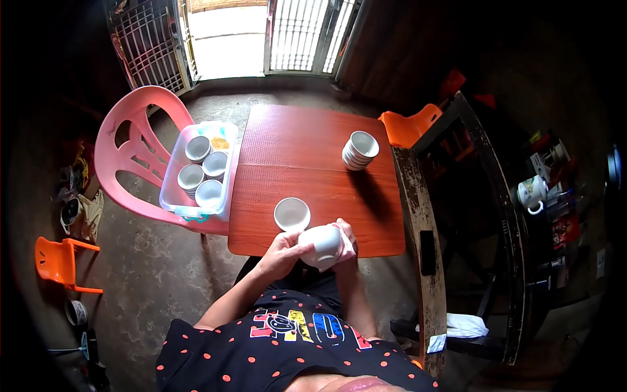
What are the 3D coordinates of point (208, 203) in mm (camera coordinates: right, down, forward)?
(-329, 27, 569)

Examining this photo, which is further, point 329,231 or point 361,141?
point 361,141

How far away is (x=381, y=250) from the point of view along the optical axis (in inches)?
23.93

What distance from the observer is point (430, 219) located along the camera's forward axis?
0.735m

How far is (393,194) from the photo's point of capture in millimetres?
703

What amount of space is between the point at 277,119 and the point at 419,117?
105.3 cm

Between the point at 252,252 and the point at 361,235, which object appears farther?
the point at 361,235

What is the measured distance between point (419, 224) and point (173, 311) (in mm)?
1335

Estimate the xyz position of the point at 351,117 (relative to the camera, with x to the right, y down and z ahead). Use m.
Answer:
(0.165, -0.340, 0.829)

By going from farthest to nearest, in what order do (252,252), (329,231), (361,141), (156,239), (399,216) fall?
(156,239) > (399,216) > (361,141) > (252,252) > (329,231)

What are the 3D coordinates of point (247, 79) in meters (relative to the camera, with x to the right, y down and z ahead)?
(-0.561, -0.966, 1.423)

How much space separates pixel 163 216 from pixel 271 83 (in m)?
1.352

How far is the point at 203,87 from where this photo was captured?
4.344 feet

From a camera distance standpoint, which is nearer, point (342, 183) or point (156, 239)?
point (342, 183)

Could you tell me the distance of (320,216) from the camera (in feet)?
2.075

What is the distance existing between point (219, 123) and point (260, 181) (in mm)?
274

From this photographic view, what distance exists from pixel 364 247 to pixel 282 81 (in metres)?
1.489

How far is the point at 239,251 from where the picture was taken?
0.534 metres

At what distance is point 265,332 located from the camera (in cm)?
24.4

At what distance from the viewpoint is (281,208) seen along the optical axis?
1.903 feet

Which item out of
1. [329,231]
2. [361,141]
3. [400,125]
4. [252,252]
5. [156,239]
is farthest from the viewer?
[400,125]

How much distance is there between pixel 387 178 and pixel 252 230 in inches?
19.98

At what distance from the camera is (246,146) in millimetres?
669
